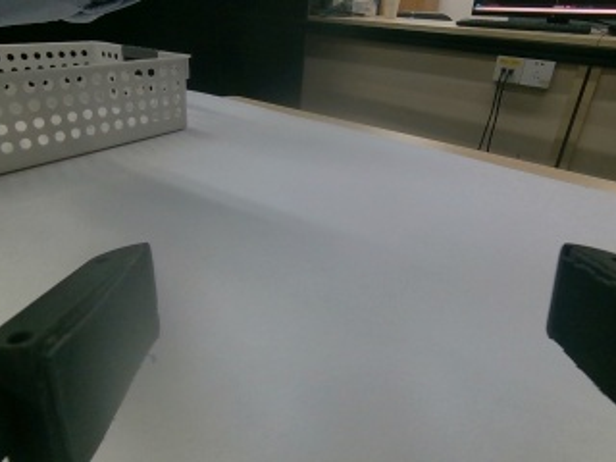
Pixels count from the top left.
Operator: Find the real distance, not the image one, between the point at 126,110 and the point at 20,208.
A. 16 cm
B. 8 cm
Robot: A
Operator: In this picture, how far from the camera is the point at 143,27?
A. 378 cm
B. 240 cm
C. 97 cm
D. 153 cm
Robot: C
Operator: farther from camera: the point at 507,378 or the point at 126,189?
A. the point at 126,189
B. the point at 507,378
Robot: A
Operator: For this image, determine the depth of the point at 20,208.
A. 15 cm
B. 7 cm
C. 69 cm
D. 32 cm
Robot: D
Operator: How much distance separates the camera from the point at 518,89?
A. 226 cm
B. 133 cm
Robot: B
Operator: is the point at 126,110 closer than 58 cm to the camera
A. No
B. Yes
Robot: B
